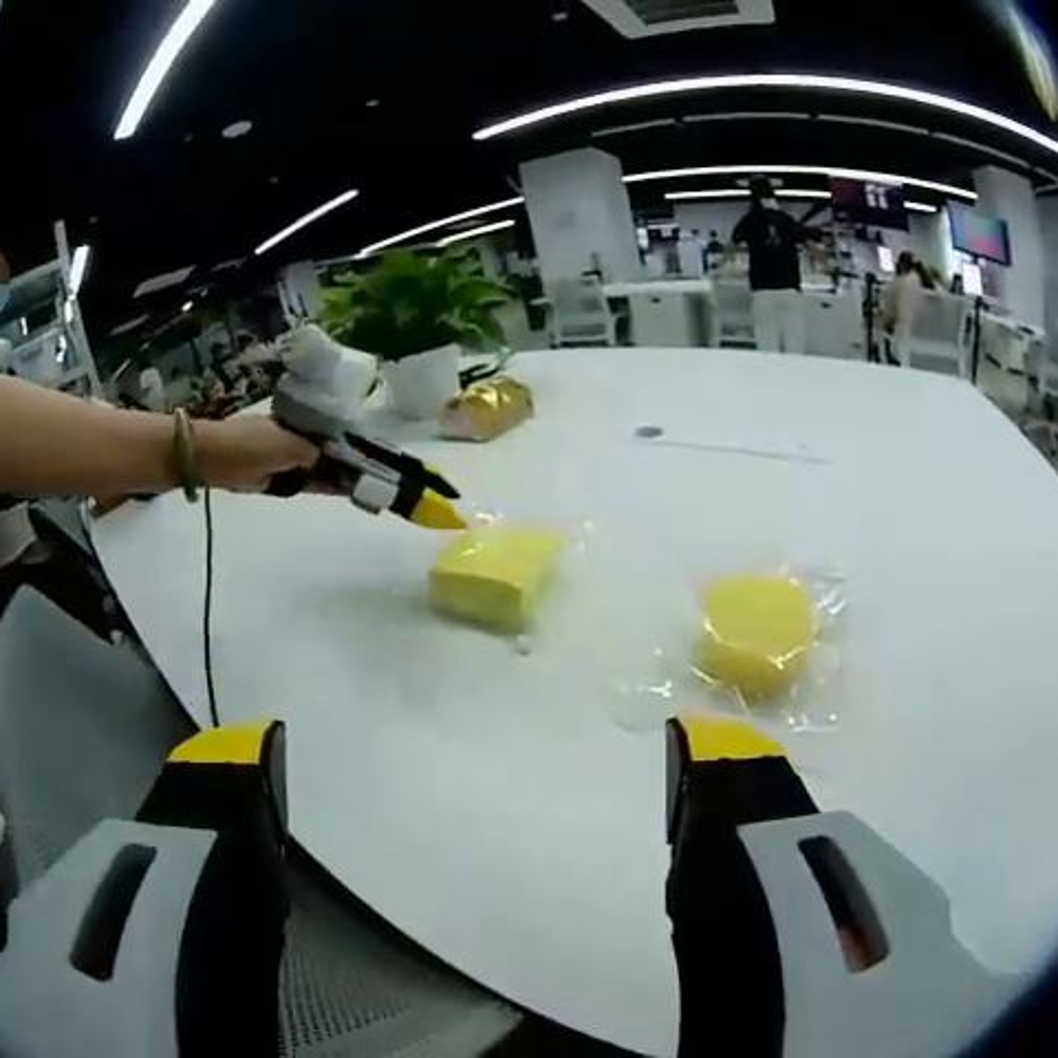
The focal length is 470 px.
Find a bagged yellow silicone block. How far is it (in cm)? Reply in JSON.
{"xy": [488, 583], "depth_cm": 33.2}
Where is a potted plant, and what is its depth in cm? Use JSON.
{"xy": [415, 309], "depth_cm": 74.4}
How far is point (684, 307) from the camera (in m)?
2.653
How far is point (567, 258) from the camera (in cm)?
472.8
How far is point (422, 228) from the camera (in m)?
4.788
